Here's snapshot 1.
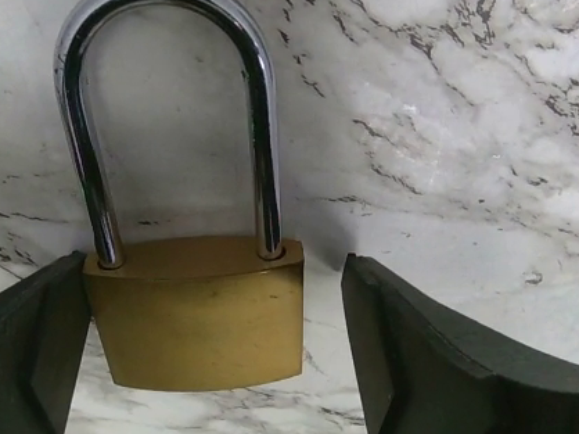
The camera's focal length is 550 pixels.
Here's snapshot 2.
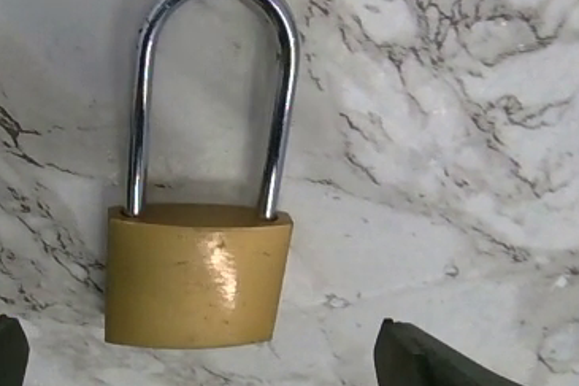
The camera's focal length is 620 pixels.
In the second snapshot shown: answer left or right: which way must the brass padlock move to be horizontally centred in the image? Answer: right
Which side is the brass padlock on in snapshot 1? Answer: left
